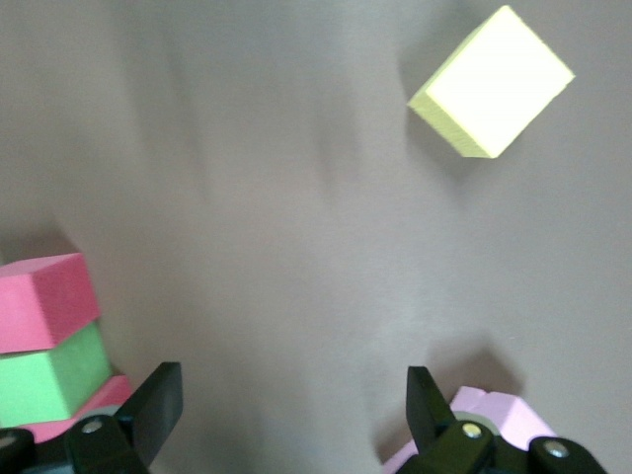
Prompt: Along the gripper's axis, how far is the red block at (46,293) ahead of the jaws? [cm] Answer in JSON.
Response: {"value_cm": 12.2}

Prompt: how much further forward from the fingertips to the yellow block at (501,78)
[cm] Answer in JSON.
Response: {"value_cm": 7.2}

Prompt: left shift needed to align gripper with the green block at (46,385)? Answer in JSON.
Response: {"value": true}

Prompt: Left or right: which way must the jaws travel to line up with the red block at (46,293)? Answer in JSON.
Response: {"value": "left"}

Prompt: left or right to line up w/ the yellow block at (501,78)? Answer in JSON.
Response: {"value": "right"}

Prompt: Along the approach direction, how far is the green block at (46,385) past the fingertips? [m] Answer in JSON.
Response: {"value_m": 0.123}

